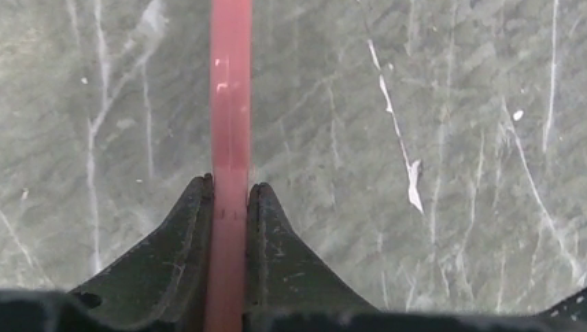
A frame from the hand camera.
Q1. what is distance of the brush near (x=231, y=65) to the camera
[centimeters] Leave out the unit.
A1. 14

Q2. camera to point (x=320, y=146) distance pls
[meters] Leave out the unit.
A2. 0.34

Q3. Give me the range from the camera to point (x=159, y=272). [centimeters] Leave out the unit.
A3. 9

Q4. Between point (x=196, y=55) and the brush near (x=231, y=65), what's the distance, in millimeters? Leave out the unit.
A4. 173

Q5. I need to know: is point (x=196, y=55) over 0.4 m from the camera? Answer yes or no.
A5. No.

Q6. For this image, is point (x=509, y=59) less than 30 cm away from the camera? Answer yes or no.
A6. No.

